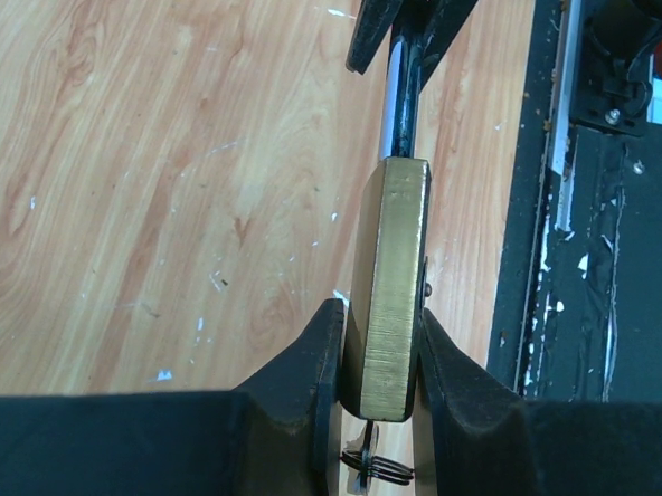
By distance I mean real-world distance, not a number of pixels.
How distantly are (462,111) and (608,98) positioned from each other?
140 millimetres

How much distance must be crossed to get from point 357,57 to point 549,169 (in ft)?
1.111

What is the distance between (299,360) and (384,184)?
0.126 feet

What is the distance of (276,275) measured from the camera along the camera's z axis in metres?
0.366

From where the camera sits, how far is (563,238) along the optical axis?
1.251ft

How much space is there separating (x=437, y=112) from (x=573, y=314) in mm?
202

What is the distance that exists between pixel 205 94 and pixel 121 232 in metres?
0.128

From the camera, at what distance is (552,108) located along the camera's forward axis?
417 millimetres

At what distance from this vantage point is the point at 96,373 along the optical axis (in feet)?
1.128

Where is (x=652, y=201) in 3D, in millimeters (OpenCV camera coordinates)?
(280, -41, 390)

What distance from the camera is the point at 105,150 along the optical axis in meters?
0.388

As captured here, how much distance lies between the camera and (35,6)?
1.377 ft

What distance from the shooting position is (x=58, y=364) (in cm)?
34.5

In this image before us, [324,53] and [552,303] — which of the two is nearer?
[552,303]

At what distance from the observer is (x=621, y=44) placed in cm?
40.4

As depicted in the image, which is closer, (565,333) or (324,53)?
(565,333)

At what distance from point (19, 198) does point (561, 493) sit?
423 mm

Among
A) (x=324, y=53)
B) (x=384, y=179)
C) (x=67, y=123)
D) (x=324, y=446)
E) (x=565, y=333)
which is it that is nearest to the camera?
(x=324, y=446)

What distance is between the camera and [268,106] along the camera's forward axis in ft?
1.323

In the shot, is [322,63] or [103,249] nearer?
[103,249]

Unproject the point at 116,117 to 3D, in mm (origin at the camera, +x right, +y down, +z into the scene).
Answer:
(-165, -101, 396)

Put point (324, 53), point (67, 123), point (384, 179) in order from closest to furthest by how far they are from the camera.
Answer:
1. point (384, 179)
2. point (67, 123)
3. point (324, 53)

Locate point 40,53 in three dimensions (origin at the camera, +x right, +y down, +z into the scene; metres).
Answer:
(-0.227, -0.154, 0.408)
